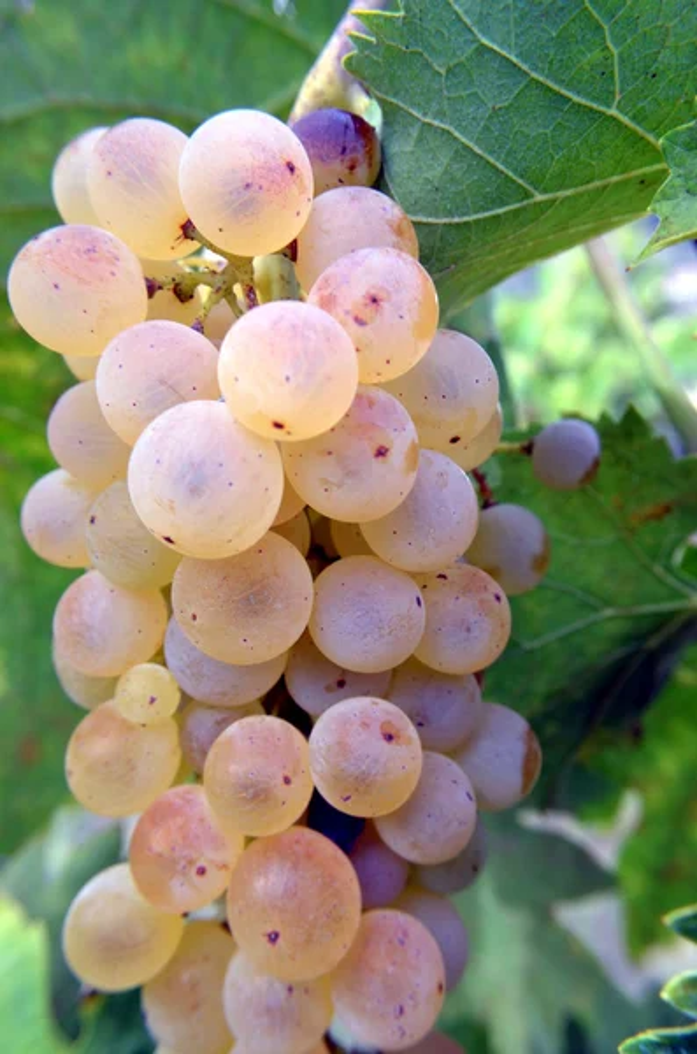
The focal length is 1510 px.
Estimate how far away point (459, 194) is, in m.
0.19
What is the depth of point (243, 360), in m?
0.16
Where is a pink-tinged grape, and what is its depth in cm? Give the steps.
Location: (204, 480)
Opposite edges: (150, 424), (258, 538)
Size in the image = √((258 − 150)² + (538 − 424)²) = 157 px
Real size ≈ 1.7 cm
Depth = focal length × real size ÷ size in the image = 1510 × 1.7 ÷ 157 = 16.4 cm
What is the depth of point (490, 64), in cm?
18.5
